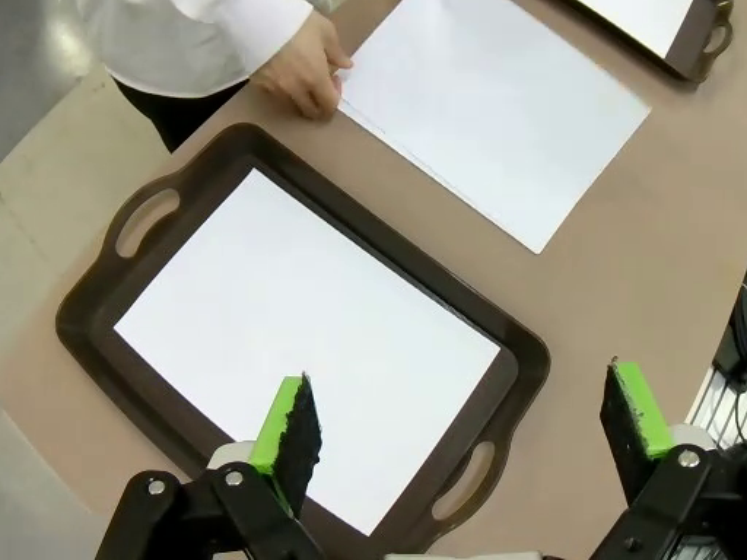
Operator: Judging by the image, how wide do you think the sheet at (463, 82) is in centimeters? A rough figure will do. Digits only.
Robot: 31
Operator: Quick one: depth of the tray at (689, 60) in centimeters? A rough figure will do. Digits only.
Robot: 68
Operator: Can you tell me whether the sheet at (463, 82) or the plain cuff at (261, 16) is closer to the camera?
Robot: plain cuff
